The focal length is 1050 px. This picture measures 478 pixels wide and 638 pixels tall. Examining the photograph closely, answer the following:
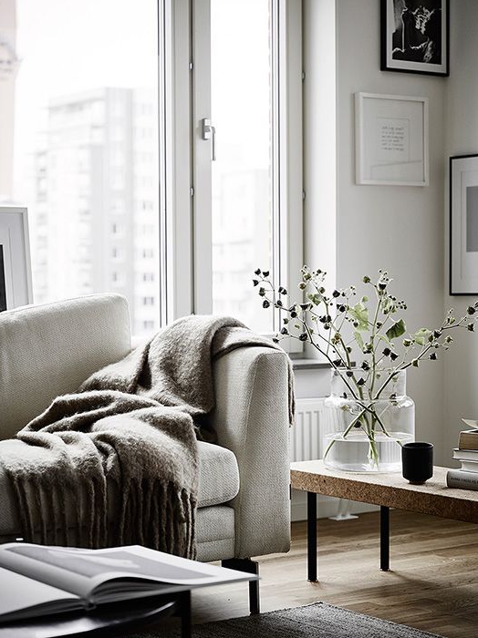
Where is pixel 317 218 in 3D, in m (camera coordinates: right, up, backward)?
(0.34, 0.44, -4.56)

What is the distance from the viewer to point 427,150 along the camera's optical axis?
4.70 meters

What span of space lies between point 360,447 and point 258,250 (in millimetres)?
1579

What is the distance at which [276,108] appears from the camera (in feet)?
15.0

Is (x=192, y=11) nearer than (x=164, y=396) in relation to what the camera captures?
No

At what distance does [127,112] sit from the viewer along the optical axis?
4165 mm

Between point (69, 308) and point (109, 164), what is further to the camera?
point (109, 164)

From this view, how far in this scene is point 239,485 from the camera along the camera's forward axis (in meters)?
2.94

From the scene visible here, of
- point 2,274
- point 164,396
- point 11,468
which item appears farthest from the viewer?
point 2,274

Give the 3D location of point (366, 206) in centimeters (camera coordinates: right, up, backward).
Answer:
(55, 49, -455)

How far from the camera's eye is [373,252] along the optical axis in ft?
15.0

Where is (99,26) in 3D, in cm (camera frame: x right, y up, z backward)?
(-54, 114, -410)

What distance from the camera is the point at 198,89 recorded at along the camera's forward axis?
427cm

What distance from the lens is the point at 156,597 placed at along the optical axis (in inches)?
63.7

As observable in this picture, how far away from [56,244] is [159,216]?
47cm

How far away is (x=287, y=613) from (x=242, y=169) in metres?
2.14

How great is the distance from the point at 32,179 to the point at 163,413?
148 cm

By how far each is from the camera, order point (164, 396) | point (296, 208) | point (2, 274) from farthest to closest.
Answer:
point (296, 208), point (2, 274), point (164, 396)

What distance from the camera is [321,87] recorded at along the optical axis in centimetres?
452

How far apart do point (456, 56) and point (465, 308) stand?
1138 mm

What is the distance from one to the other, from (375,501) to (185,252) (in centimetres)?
165

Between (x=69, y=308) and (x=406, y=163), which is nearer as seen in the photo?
(x=69, y=308)

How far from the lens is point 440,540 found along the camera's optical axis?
401 cm
